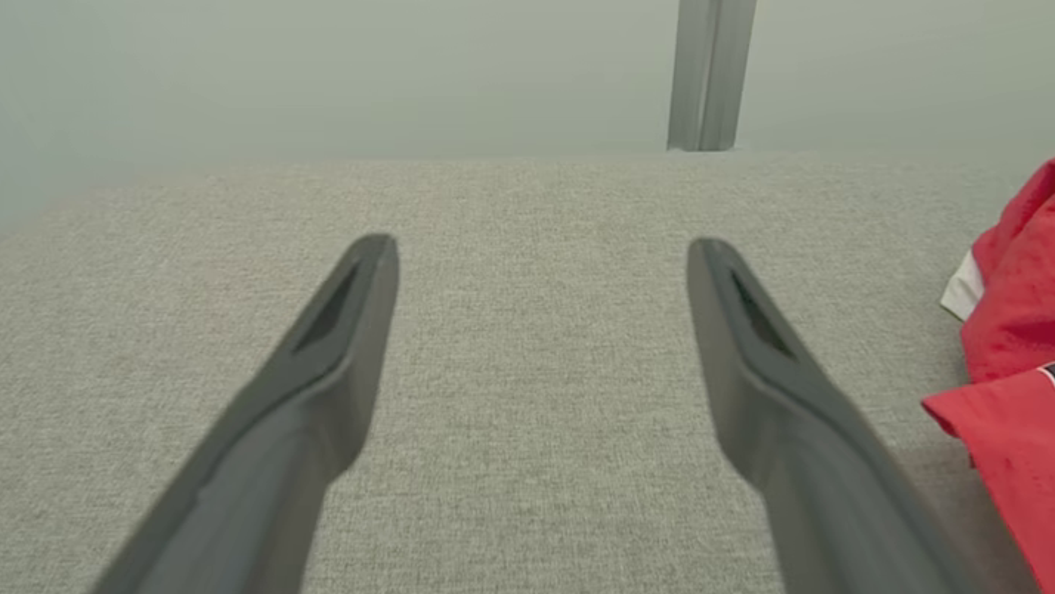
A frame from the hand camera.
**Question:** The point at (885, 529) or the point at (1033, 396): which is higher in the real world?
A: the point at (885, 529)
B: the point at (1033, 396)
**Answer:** A

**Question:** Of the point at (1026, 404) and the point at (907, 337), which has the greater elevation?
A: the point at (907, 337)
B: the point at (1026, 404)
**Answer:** B

